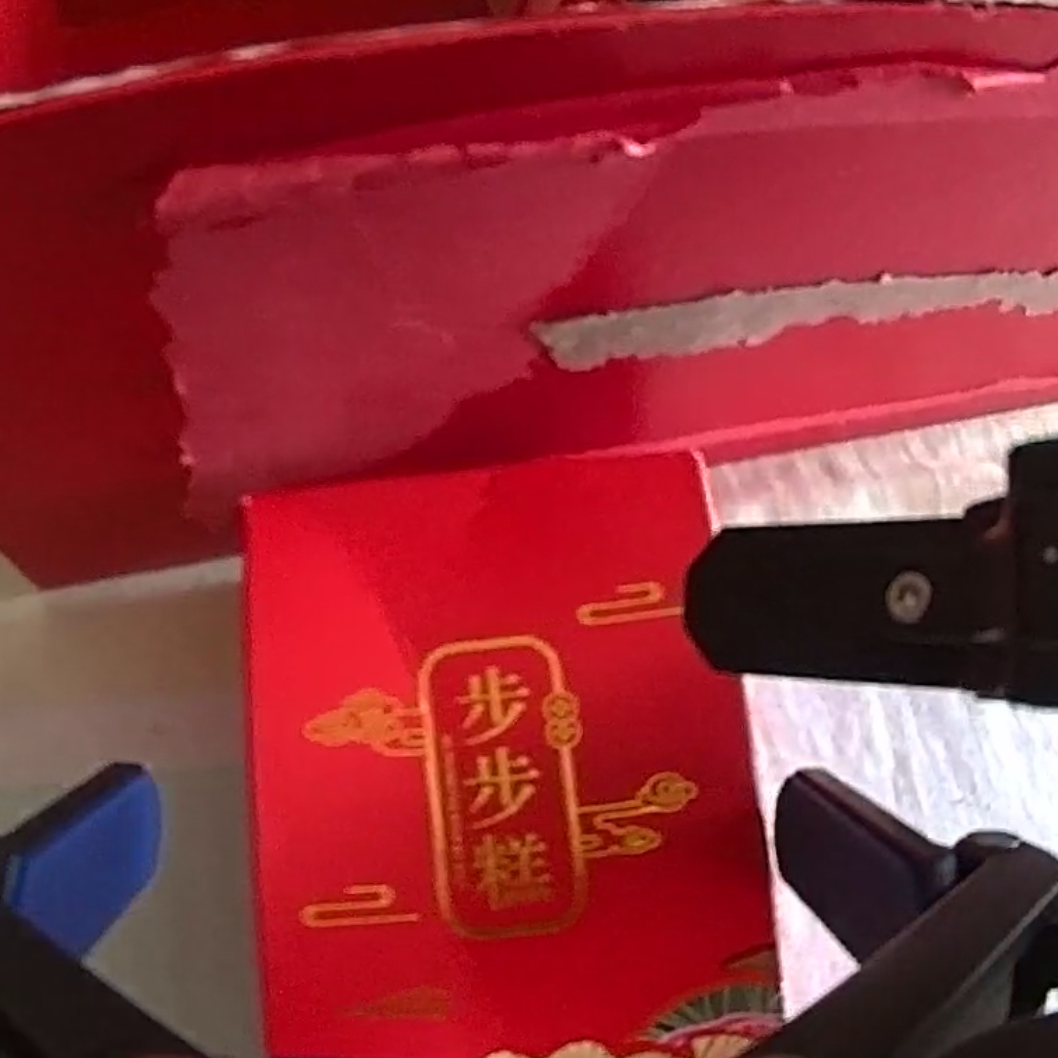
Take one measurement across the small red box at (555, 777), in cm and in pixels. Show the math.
True span ≈ 7.8 cm
Edge pixels: (254, 796), (749, 766)
Span in pixels = sqrt((749 - 254)^2 + (796 - 766)^2) = 496 px
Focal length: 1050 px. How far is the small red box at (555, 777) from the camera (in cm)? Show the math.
Distance = focal length * true span / span in pixels = 1050 * 7.8 / 496 = 16.5 cm
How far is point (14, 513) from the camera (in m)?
0.17
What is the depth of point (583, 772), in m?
0.16
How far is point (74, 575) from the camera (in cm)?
20.0
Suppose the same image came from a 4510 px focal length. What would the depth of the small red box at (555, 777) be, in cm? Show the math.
Distance = focal length * true span / span in pixels = 4510 * 7.8 / 496 = 70.9 cm
